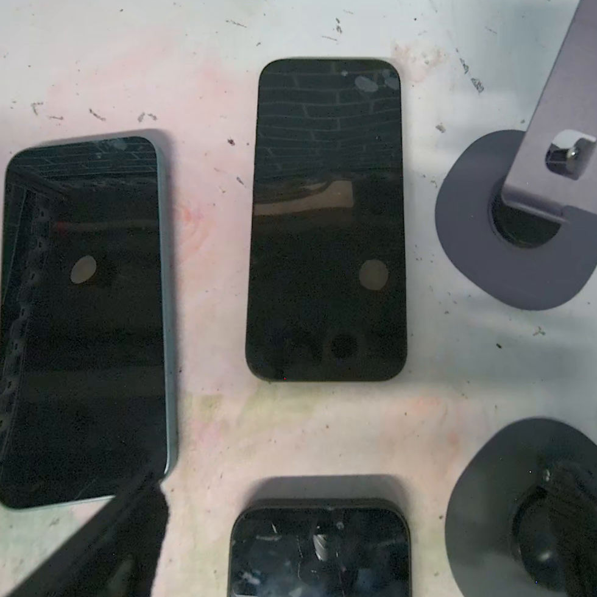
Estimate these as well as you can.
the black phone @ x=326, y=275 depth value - 18.9 cm
